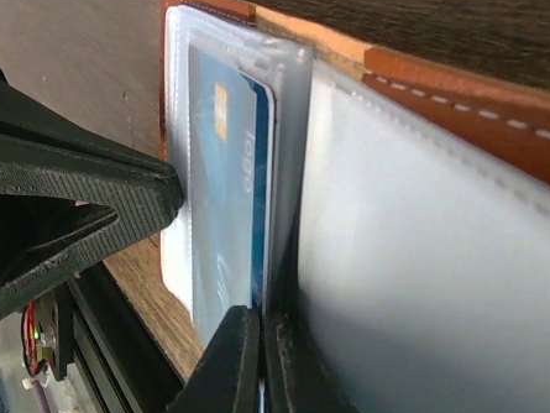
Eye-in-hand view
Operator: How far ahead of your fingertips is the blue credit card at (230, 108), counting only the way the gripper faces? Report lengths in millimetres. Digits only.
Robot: 24
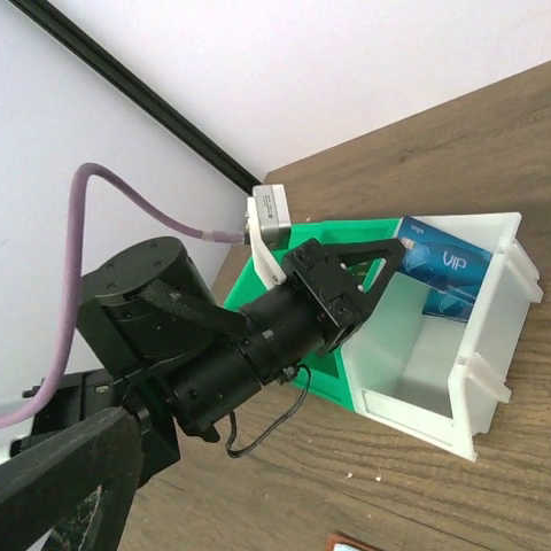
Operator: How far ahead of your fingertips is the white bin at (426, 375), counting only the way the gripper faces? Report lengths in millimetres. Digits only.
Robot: 264
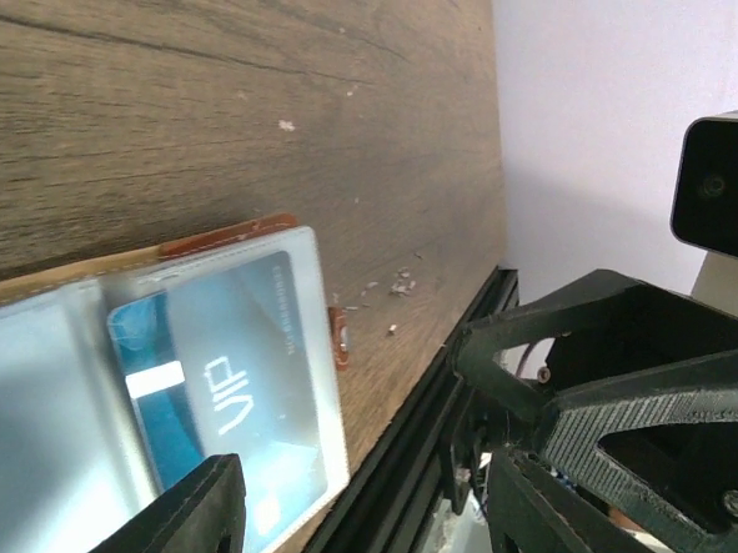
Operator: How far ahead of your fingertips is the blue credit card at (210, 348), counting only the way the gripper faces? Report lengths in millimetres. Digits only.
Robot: 38
